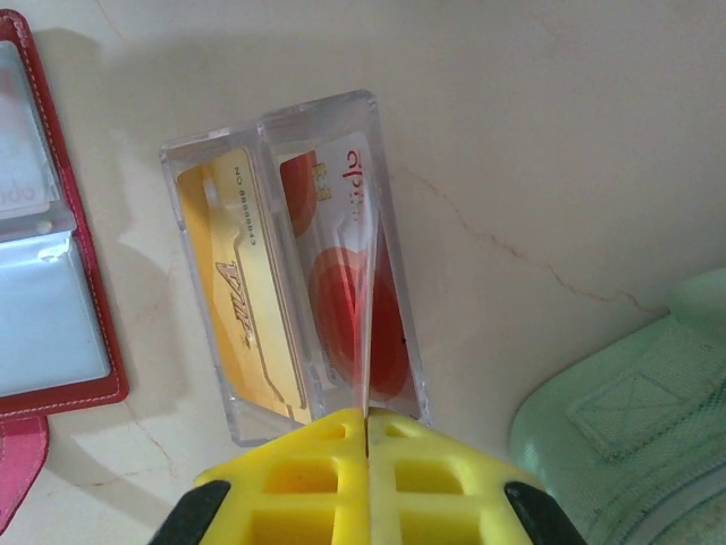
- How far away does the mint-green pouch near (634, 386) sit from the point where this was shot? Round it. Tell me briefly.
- Its depth is about 0.16 metres.
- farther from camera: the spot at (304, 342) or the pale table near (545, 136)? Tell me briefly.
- the pale table near (545, 136)
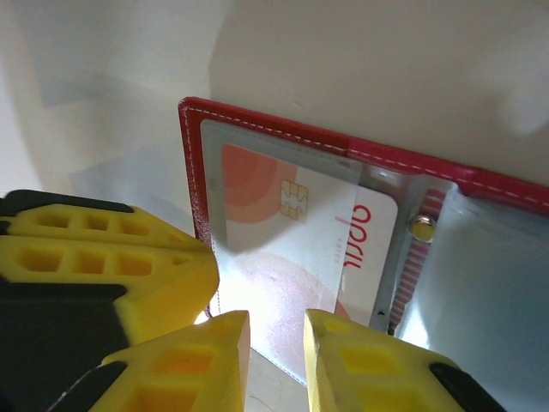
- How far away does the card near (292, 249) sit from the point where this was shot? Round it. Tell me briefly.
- Its depth is about 0.10 metres.
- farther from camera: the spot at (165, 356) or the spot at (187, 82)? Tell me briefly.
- the spot at (187, 82)
